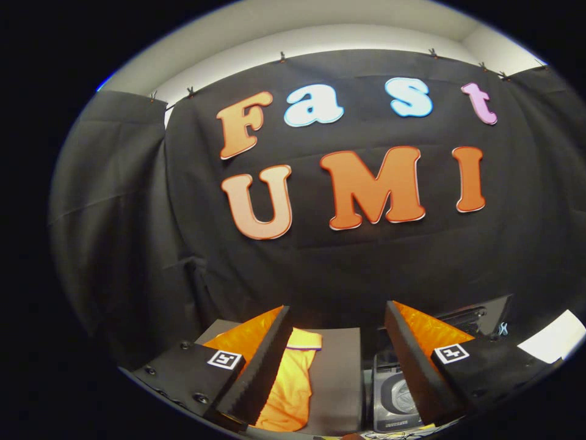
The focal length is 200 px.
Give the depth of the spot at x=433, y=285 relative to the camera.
0.647m
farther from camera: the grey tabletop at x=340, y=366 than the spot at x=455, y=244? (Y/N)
N
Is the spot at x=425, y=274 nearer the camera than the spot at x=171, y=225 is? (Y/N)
Y
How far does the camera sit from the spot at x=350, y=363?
0.257m
